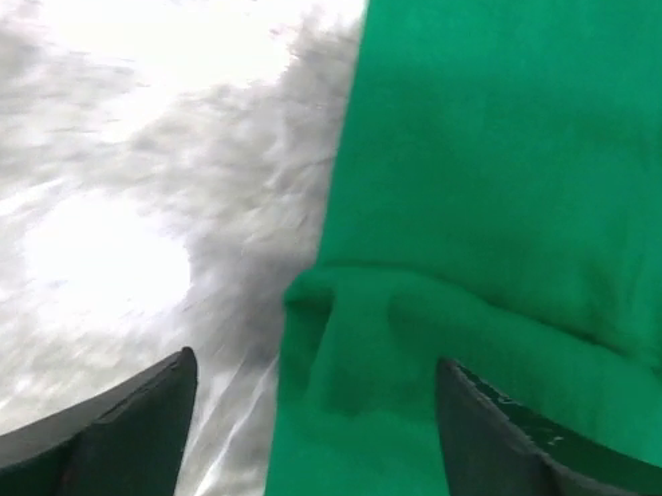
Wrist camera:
For this frame, decide whether the end effector is aligned with the green shirt @ [512, 180] to within 2.7 cm. Return a boolean. false
How far in the gripper's pointing direction does the green shirt @ [512, 180] lie beyond the fingertips? approx. 5.5 cm
